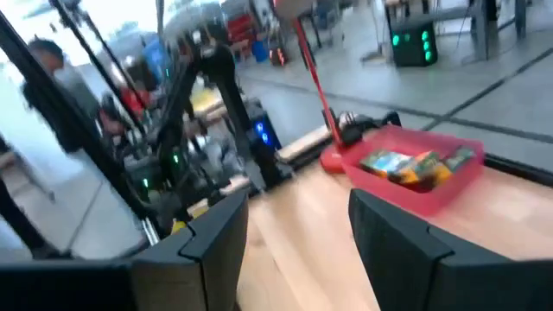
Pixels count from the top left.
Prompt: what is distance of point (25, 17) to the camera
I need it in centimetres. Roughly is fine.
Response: ~399 centimetres

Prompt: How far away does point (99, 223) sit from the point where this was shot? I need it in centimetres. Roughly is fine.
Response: ~334 centimetres

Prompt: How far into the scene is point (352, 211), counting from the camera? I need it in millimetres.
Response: ~103 millimetres

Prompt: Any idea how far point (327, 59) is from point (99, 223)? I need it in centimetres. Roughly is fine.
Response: ~472 centimetres

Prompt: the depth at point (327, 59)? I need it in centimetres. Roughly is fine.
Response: ~556 centimetres

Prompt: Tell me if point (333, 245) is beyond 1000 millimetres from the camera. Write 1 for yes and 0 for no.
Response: 0

